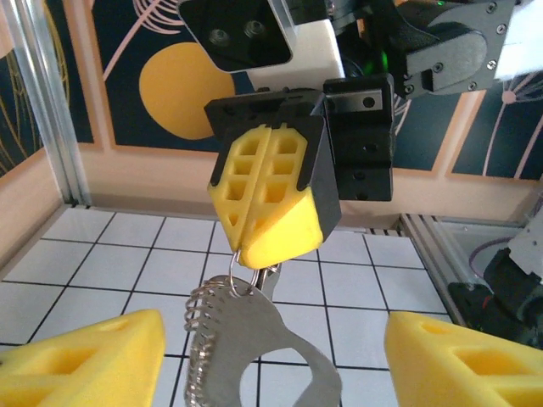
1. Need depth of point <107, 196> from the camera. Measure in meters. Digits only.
0.746
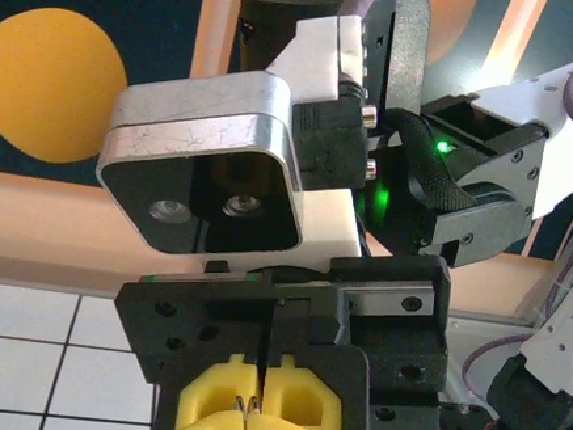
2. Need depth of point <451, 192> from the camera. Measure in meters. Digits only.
0.223
